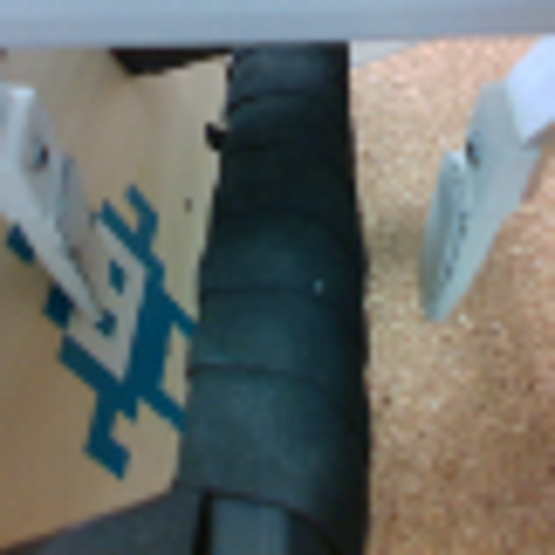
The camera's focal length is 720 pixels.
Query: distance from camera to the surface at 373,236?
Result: I'd estimate 32.2 centimeters.
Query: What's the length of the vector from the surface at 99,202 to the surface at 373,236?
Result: Somewhere around 15.5 centimeters.
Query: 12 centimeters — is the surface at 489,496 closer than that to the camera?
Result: Nope
